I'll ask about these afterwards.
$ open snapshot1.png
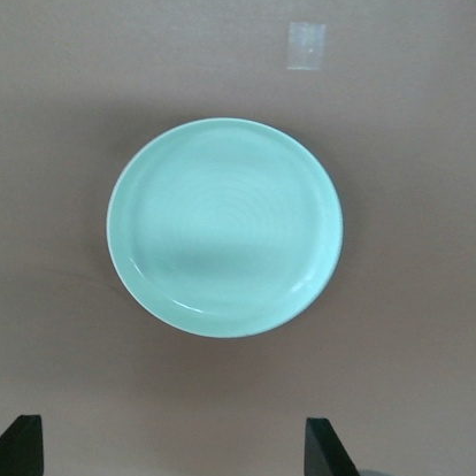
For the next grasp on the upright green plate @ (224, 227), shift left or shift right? Right, no doubt.
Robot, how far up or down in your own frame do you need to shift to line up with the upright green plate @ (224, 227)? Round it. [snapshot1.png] Estimate: 7 cm up.
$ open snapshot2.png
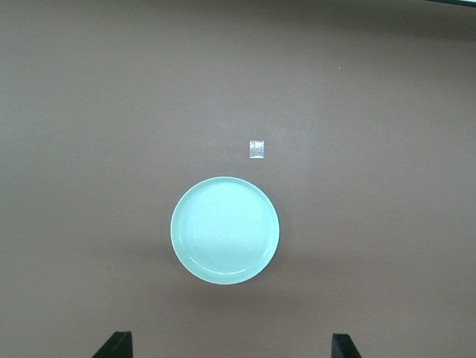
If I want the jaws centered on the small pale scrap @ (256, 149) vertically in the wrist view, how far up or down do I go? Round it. Estimate: 13 cm up.
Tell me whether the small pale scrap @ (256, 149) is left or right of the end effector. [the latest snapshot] Right!
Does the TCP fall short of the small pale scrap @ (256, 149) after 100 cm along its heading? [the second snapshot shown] No
